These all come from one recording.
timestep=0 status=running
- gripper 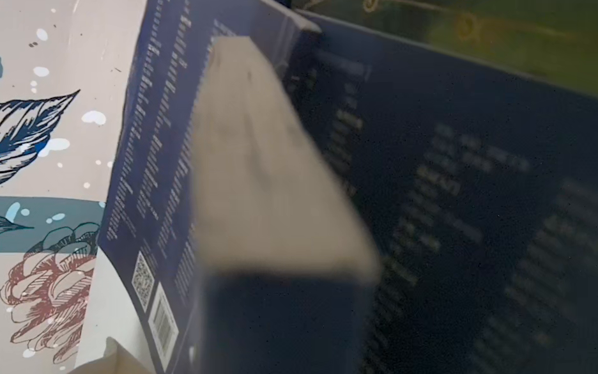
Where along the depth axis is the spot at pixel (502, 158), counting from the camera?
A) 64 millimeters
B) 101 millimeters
B)
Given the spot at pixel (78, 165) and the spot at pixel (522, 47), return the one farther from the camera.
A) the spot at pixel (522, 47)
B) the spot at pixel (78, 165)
B)
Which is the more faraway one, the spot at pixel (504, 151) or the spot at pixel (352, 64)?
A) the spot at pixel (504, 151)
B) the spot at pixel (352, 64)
B)
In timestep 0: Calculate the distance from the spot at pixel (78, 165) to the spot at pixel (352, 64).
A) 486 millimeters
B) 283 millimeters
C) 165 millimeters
A)
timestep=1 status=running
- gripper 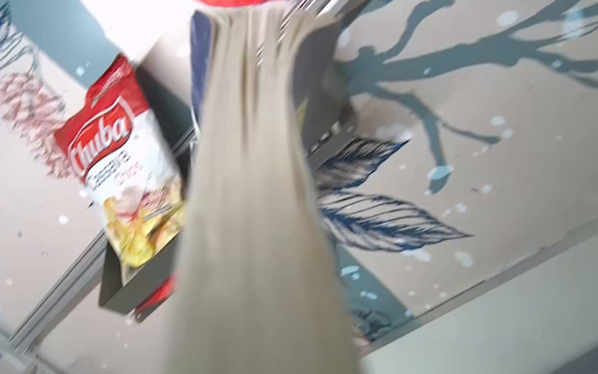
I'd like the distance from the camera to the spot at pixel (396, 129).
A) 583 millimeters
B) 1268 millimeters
A)
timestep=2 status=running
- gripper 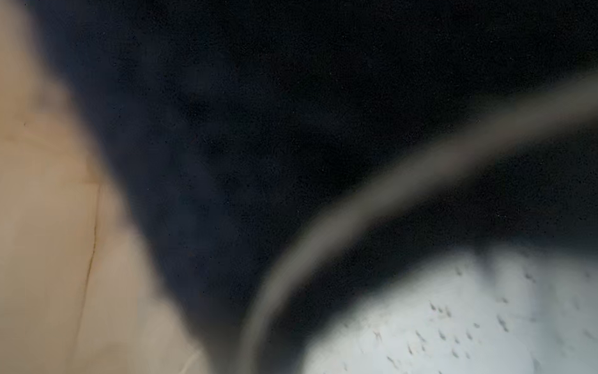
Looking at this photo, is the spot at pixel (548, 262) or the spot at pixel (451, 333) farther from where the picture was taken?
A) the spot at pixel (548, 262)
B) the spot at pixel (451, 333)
B)
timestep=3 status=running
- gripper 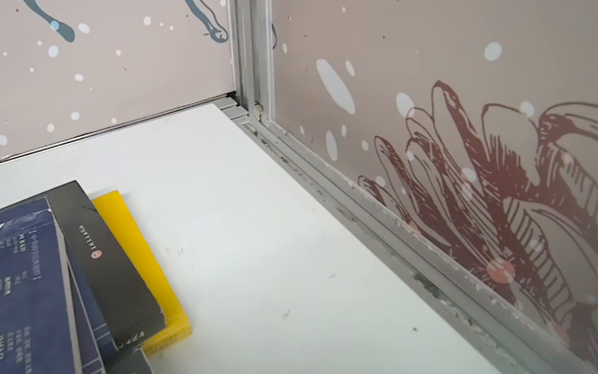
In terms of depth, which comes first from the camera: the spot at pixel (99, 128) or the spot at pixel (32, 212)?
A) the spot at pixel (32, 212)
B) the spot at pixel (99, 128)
A)
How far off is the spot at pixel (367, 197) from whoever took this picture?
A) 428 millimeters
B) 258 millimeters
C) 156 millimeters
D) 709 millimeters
A)
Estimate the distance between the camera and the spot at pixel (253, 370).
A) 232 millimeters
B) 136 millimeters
A)
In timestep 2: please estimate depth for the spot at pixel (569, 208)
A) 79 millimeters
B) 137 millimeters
B)
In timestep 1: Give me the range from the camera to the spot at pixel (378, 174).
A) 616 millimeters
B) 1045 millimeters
A)
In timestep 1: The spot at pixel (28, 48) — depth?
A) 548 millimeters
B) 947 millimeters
A)
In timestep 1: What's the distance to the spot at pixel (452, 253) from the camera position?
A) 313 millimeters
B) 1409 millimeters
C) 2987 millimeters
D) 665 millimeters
D)
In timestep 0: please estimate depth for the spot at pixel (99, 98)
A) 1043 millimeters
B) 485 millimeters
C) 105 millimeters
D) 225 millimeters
B)
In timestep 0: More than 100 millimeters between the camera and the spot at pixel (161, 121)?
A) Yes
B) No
A)
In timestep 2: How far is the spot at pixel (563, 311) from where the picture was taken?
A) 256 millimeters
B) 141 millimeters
B)
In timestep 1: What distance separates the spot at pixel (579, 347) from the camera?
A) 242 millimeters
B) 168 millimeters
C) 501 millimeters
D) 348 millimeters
C)
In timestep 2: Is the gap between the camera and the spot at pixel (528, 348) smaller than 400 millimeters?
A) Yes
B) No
A)
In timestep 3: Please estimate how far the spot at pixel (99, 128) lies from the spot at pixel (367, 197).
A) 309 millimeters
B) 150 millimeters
A)
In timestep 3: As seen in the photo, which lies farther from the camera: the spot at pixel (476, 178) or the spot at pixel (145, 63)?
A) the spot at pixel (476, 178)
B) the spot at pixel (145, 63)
B)
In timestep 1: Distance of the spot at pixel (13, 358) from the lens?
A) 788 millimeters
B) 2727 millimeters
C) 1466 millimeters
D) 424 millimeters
A)
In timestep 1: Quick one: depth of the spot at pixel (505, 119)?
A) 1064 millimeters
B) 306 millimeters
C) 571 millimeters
C)
